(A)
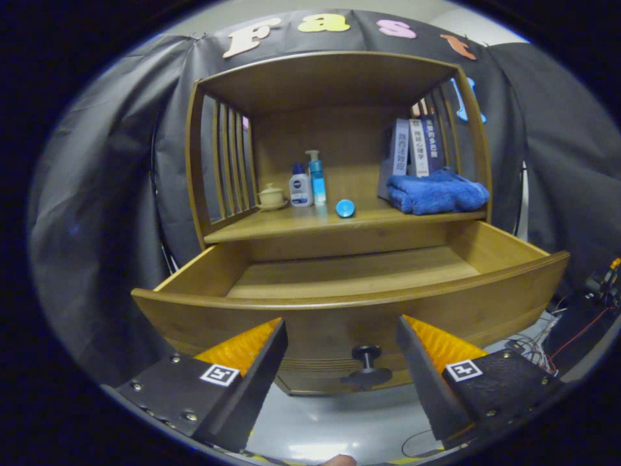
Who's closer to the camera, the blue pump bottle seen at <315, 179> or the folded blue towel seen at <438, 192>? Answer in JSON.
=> {"value": "folded blue towel"}
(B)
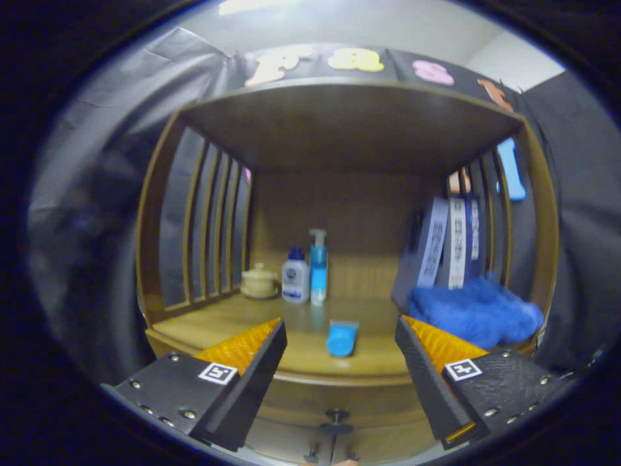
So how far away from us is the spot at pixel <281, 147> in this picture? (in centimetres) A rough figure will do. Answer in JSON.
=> {"value_cm": 42}
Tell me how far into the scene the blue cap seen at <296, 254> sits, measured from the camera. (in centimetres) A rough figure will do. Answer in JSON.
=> {"value_cm": 47}
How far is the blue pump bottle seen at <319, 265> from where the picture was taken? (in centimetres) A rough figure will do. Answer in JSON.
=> {"value_cm": 46}
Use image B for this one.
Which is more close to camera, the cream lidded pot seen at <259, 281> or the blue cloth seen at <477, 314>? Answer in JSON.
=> {"value": "blue cloth"}
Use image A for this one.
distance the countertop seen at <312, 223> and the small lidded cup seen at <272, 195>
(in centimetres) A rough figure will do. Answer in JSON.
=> {"value_cm": 26}
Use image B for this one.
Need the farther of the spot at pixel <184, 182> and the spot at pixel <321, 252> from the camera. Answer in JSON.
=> {"value": "spot at pixel <184, 182>"}
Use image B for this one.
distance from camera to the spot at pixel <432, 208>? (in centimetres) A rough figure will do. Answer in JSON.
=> {"value_cm": 35}
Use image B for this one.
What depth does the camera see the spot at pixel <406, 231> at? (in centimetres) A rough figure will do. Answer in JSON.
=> {"value_cm": 49}
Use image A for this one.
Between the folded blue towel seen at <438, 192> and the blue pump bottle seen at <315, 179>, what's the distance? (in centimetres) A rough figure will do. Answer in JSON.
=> {"value_cm": 35}
